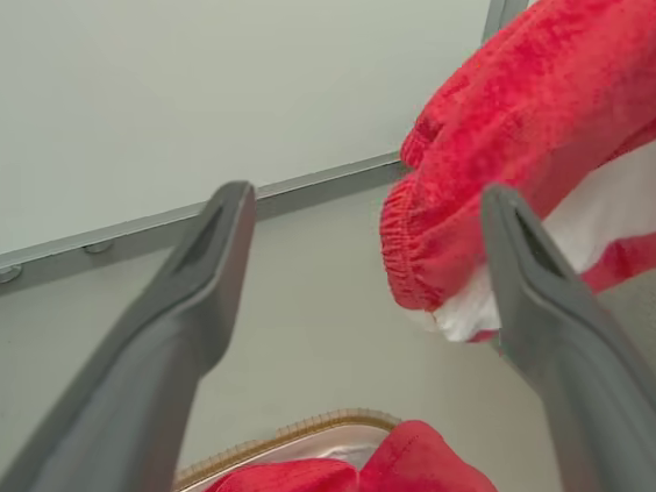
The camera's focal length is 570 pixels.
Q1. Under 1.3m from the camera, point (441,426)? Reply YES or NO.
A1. YES

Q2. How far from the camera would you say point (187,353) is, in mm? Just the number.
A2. 82

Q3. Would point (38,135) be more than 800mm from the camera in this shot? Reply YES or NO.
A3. NO

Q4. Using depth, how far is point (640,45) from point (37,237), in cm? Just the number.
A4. 66.3

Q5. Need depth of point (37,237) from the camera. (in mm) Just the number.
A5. 659

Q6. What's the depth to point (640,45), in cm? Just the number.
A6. 14.4

